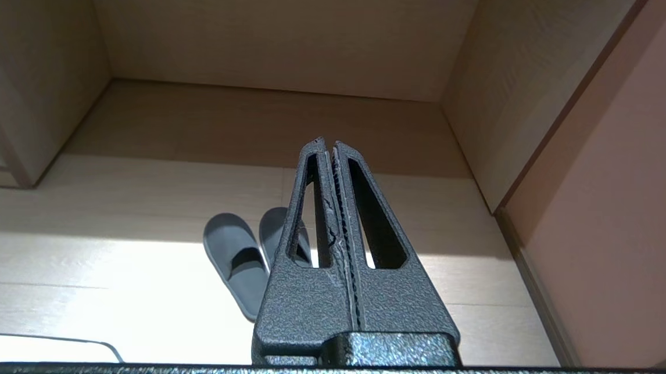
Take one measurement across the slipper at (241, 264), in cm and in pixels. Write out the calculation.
True size ≈ 9.4 cm
Edge pixels: (220, 275), (260, 255)
Size in pixels = sqrt((260 - 220)^2 + (275 - 255)^2) = 45 px
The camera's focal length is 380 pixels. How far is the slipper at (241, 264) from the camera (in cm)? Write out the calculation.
Depth = focal length * true size / size in pixels = 380 * 9.4 / 45 = 79.4 cm
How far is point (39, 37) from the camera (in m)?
0.90
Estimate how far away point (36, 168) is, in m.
0.93
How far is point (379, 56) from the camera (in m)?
1.26
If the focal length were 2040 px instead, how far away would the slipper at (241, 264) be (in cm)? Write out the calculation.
Depth = focal length * true size / size in pixels = 2040 * 9.4 / 45 = 426.1 cm
